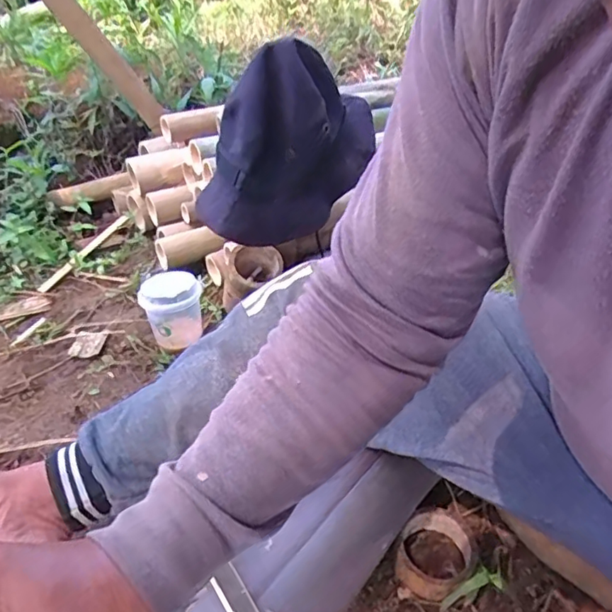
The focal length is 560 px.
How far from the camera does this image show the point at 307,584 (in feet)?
1.436

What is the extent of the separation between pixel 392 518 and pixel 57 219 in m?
0.853

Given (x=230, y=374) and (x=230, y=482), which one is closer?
(x=230, y=482)

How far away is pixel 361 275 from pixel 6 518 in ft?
1.477

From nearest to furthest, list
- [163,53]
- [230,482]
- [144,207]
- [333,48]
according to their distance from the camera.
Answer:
1. [230,482]
2. [144,207]
3. [163,53]
4. [333,48]

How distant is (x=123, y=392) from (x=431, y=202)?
0.618m

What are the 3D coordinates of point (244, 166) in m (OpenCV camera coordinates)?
(-0.075, -0.170, 0.677)

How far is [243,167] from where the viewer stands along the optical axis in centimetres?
67.8

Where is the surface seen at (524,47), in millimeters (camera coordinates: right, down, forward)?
(86, -101, 219)

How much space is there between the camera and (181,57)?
1.314 meters

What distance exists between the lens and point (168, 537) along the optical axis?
0.894 ft

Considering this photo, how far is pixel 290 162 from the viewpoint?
702 mm

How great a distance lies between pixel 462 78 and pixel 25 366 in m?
0.783

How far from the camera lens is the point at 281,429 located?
314mm

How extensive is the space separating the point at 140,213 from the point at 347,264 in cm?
82.5

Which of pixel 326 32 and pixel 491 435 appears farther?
pixel 326 32

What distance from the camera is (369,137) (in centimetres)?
79.2

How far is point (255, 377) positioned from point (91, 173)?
3.311 ft

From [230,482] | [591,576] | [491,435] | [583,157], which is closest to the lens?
[583,157]

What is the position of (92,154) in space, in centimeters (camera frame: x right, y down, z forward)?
(-45.3, -32.1, 118.3)

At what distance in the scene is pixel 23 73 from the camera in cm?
122.4

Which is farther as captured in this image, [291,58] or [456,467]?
[291,58]

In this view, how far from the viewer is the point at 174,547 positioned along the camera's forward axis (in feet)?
0.892
